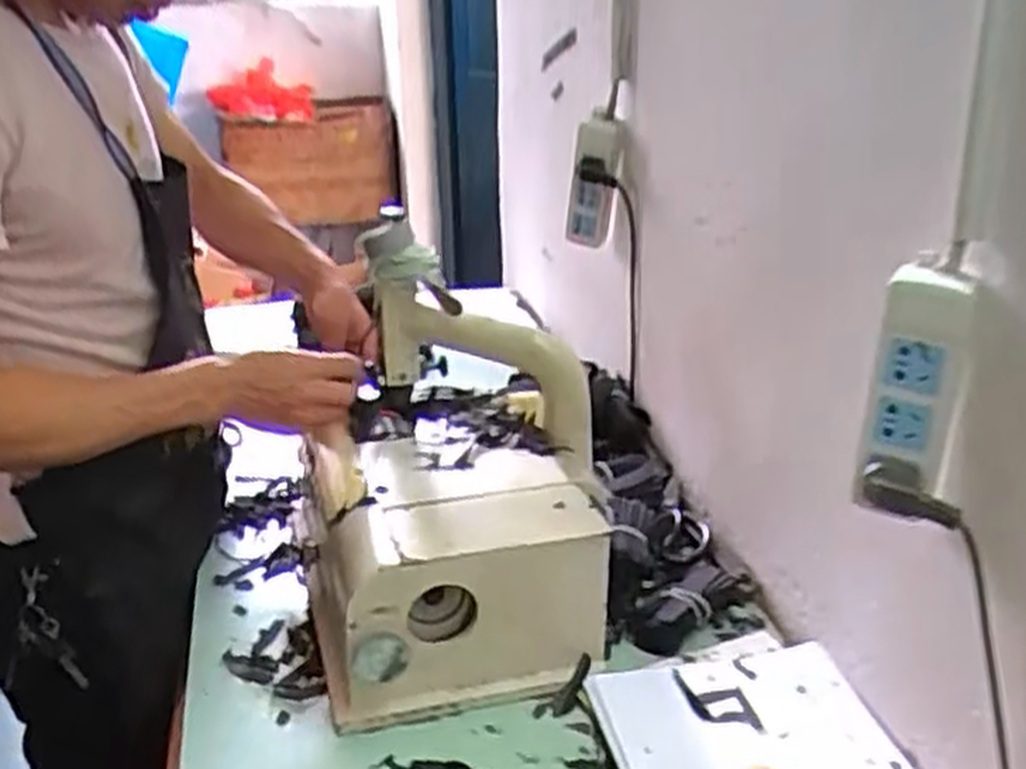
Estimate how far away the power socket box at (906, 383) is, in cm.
64.3
